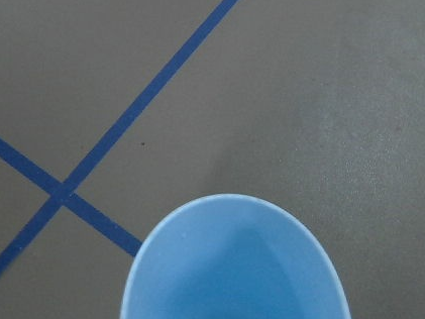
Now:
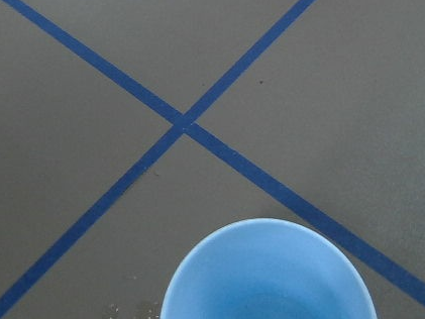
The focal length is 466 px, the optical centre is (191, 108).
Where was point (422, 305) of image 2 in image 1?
out of view
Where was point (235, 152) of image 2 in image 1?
[117, 226]
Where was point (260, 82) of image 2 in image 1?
[142, 144]
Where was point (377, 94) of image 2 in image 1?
[254, 156]
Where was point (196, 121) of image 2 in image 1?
[75, 191]
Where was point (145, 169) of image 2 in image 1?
[21, 249]
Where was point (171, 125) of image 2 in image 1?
[48, 196]
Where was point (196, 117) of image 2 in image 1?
[75, 186]
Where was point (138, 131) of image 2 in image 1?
[12, 205]
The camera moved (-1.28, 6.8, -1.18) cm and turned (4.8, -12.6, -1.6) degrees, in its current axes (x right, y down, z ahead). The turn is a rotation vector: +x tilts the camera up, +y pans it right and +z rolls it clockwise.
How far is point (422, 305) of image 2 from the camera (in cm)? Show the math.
Match in image 1: out of view, so can't triangulate
Estimated depth: about 23.0 cm
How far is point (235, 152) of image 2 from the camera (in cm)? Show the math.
Match in image 1: (117, 226)
Lens distortion: small
Corrected for the turn = (117, 226) rotated by (-4.8, 12.6, 1.6) degrees = (216, 266)
Shift in y = 266 - 152 = 114 px
Pixels from centre = 266 - 108 = 158 px
Depth = (focal length * move down - pixels from centre * move ahead) / shift = (466 * 6.8 - 158 * (-1.18)) / 114 = (3168.8 - (-186.44)) / 114 = 3355.24 / 114 = 29.4 cm
